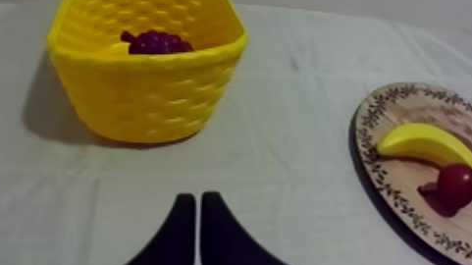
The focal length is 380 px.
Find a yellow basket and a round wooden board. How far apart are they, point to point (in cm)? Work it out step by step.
Yellow basket: pixel (143, 96), depth ≈ 33.6 cm
Round wooden board: pixel (466, 236), depth ≈ 31.0 cm
Gap across the image ≈ 36.3 cm
Depth gap = 33.6 − 31.0 = 2.6 cm
Total distance = √(gap across the image² + depth gap²) = √(36.3² + 2.6²) = 36.4 cm
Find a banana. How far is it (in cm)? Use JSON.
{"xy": [416, 140], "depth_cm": 37.5}
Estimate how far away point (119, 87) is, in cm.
32.6
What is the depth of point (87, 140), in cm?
39.6
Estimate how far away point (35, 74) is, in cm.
48.0
